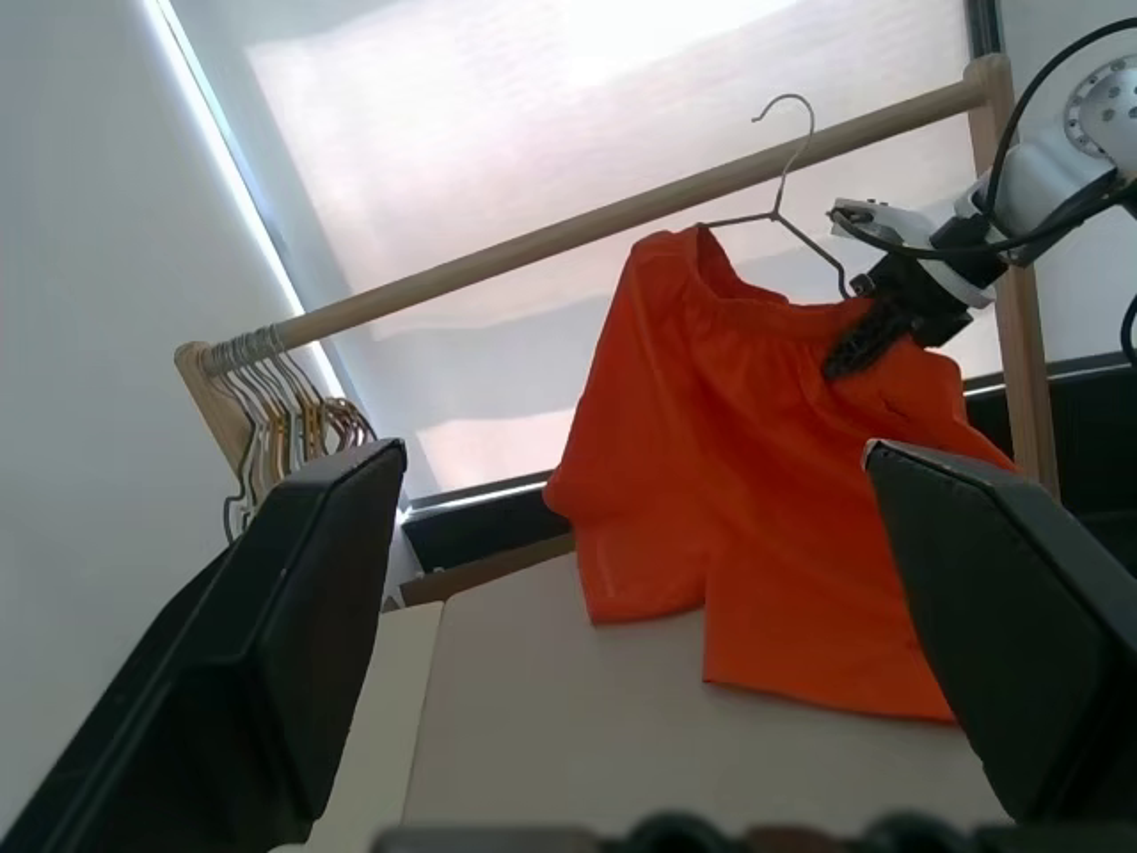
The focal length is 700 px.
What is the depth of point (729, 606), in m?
0.52
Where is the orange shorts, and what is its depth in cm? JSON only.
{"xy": [707, 484], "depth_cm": 57.4}
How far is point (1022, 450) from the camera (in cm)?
65.7
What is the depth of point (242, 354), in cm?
65.4
